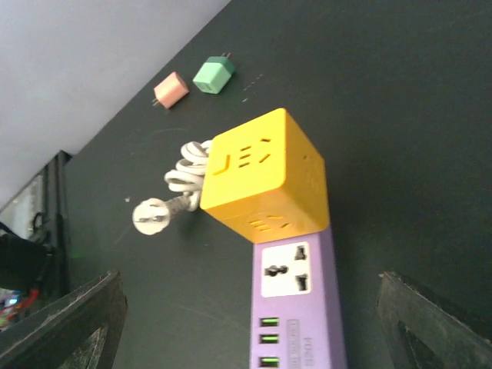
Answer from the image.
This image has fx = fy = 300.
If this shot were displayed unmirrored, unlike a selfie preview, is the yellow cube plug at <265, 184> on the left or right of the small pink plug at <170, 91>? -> right
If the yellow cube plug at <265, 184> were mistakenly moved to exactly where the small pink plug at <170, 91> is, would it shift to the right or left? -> left
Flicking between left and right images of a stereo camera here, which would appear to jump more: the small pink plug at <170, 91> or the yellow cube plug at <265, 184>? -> the yellow cube plug
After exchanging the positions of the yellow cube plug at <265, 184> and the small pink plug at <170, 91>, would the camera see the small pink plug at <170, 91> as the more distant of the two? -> no
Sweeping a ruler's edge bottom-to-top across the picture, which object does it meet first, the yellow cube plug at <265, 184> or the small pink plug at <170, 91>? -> the yellow cube plug
